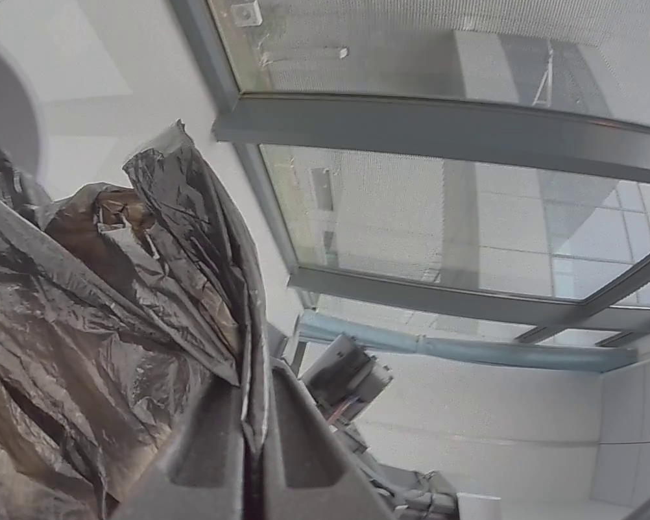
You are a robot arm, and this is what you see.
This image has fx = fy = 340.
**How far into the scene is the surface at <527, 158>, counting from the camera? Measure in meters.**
0.881 meters.

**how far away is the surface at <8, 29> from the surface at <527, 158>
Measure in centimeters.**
120.8 centimeters.

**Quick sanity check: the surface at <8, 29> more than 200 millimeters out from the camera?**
Yes.

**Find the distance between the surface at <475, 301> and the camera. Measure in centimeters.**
221.9 centimeters.

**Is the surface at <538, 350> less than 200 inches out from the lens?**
Yes.

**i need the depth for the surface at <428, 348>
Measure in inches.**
111.3 inches.

